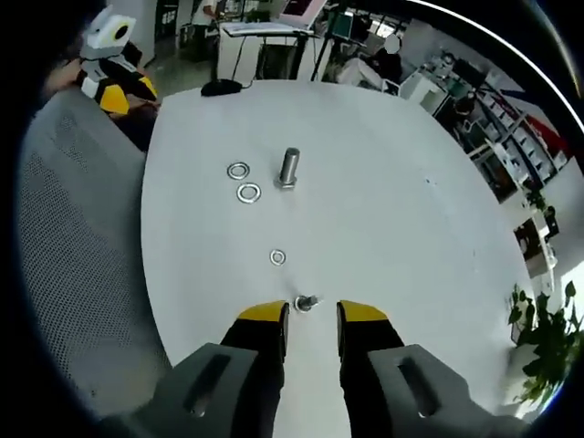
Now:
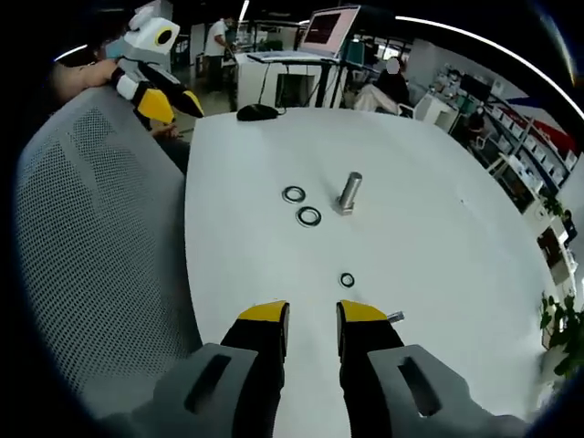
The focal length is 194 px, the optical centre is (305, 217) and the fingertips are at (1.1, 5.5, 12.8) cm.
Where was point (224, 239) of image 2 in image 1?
[170, 217]
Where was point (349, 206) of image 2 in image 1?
[290, 182]
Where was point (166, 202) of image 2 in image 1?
[126, 183]
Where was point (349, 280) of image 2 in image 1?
[280, 256]
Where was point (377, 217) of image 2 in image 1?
[320, 195]
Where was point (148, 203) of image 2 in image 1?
[108, 187]
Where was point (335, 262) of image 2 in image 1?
[268, 239]
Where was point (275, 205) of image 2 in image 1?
[218, 182]
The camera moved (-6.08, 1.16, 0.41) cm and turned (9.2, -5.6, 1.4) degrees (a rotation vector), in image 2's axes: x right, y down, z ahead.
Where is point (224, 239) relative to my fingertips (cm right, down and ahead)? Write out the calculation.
In image 1: (170, 217)
Lens distortion: too large to triangulate
Depth by eye ≈ 23.4 cm
Right of the camera ≈ -10.6 cm
Down from the camera ≈ 2.9 cm
Offset = (right, down, depth) - fingertips = (-10.6, 2.9, 23.4) - (1.1, 5.5, 12.8) = (-11.7, -2.6, 10.6) cm
Would the fingertips close on that exact spot? no
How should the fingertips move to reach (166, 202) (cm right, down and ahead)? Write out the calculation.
In image 1: (126, 183)
Lens distortion: too large to triangulate
Depth by eye ≈ 24.1 cm
Right of the camera ≈ -21.4 cm
Down from the camera ≈ -2.3 cm
Offset = (right, down, depth) - fingertips = (-21.4, -2.3, 24.1) - (1.1, 5.5, 12.8) = (-22.5, -7.8, 11.3) cm
Would the fingertips close on that exact spot? no
